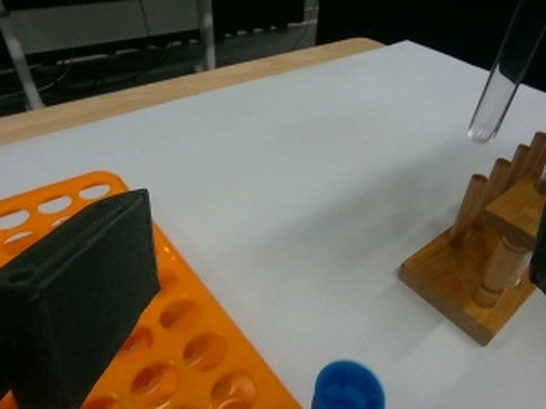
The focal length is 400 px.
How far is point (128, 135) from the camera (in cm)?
38.2
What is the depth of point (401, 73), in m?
0.563
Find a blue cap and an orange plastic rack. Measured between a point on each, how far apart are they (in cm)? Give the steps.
Blue cap: at (350, 389), depth ~ 9.2 cm
Orange plastic rack: at (188, 364), depth ~ 16.8 cm
Difference across the image ~ 6.6 cm
Depth difference = 16.8 - 9.2 = 7.6 cm
Straight-line distance = sqrt(difference across the image**2 + depth difference**2) = sqrt(6.6**2 + 7.6**2) = 10.1 cm
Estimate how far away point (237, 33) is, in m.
2.460
